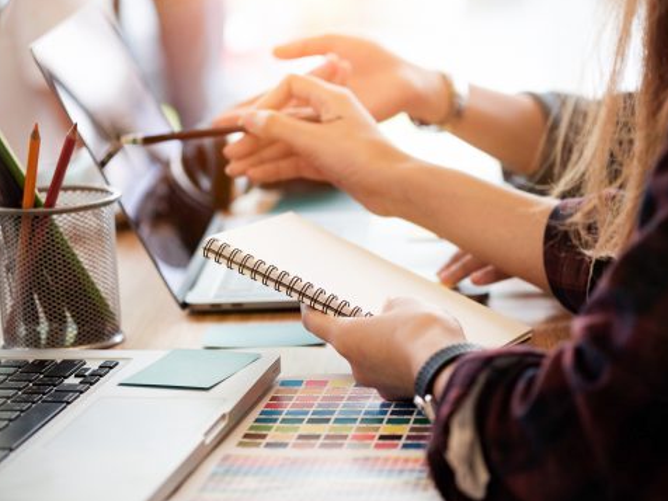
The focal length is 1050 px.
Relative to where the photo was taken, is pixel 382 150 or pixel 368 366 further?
pixel 382 150

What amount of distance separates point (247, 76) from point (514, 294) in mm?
1652

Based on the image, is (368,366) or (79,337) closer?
(368,366)

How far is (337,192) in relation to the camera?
5.30ft

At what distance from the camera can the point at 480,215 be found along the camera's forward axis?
109 centimetres

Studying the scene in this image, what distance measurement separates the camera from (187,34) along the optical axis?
1.81 metres

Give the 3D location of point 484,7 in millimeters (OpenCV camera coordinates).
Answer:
(375, -604, 2602)

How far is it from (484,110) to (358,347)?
0.69 metres

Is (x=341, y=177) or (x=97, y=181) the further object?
(x=97, y=181)

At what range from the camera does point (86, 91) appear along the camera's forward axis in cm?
110

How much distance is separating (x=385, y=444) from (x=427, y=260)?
20.2 inches

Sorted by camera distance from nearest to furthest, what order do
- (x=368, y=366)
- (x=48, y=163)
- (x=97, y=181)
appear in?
1. (x=368, y=366)
2. (x=97, y=181)
3. (x=48, y=163)

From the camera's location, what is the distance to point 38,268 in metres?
0.94

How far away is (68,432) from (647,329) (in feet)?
1.33

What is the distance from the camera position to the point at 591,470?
0.56m

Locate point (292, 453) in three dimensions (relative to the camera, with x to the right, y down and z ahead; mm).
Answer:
(-29, 142, 730)

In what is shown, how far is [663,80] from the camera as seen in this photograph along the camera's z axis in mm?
698

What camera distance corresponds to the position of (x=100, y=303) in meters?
0.98

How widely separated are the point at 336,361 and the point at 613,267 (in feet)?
1.35

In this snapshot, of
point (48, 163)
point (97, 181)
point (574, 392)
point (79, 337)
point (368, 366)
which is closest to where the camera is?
point (574, 392)

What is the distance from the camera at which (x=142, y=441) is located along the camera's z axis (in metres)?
0.72

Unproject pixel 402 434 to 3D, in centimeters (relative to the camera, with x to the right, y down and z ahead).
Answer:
(5, 13, 75)

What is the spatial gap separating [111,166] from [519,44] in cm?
173
